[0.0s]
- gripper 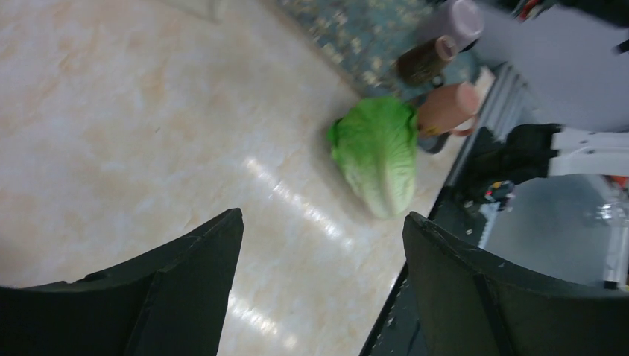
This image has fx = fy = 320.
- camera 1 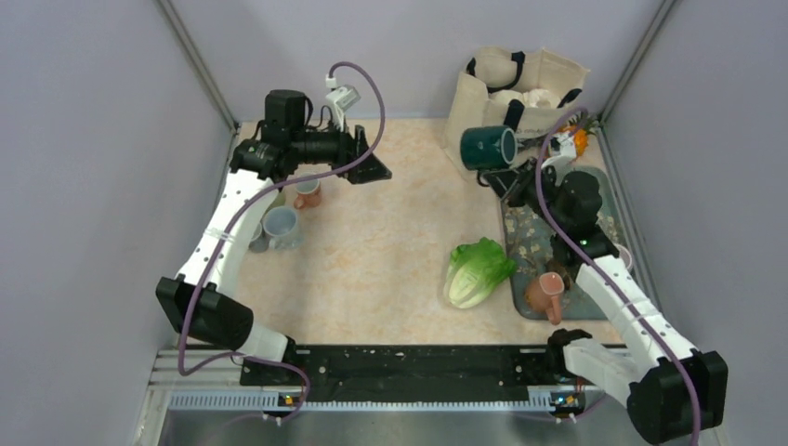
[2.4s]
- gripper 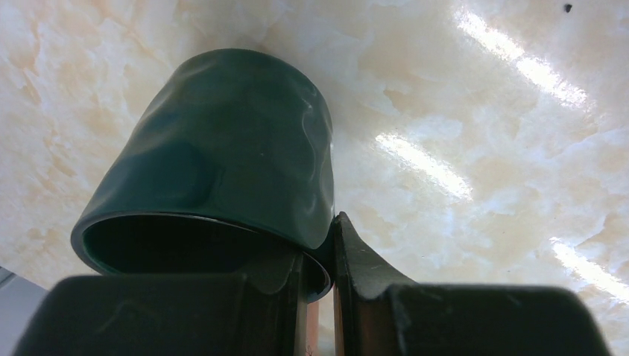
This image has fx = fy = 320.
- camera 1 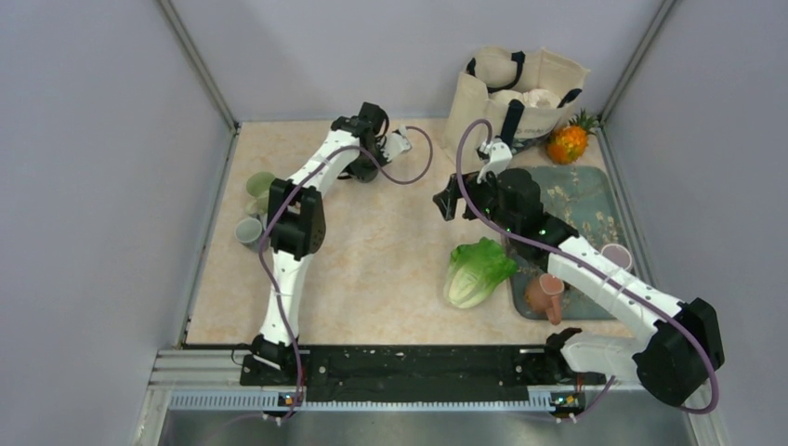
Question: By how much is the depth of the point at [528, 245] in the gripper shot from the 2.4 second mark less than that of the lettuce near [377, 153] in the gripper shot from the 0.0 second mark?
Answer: 26.2 centimeters

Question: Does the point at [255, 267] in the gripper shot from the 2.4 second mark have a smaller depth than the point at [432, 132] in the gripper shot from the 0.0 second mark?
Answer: Yes

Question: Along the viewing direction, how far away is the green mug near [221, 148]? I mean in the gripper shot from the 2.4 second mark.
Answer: 9.7 centimeters

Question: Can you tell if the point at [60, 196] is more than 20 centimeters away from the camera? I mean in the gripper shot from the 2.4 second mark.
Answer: Yes

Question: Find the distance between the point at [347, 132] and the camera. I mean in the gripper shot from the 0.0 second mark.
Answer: 46.3 centimeters

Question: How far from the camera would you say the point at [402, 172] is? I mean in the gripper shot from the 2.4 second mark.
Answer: 17.7 centimeters

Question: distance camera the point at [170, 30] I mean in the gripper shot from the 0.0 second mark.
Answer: 43.2 centimeters

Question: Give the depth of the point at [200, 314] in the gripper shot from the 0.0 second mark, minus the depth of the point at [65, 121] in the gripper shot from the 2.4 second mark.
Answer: -12.5 centimeters

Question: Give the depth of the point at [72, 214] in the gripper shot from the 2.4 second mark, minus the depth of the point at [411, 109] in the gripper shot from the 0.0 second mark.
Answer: -17.6 centimeters

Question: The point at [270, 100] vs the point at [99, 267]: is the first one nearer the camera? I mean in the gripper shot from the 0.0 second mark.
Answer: No

